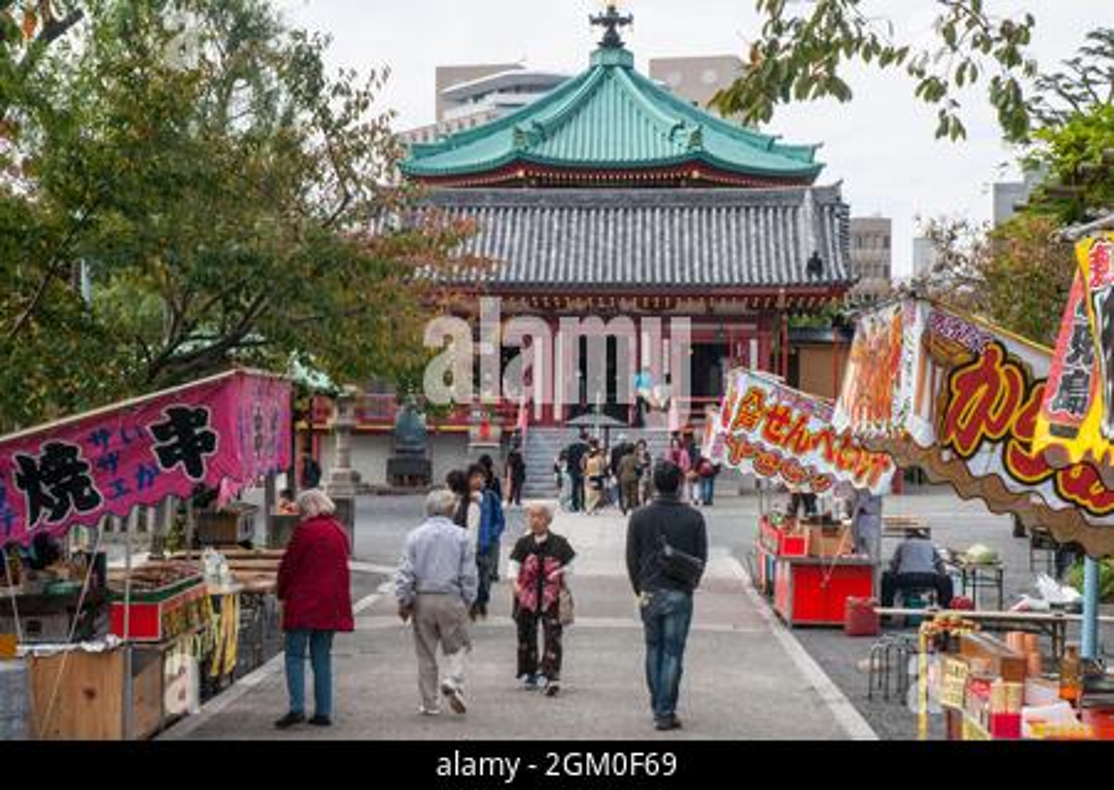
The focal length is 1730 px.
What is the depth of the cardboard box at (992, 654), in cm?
935.2
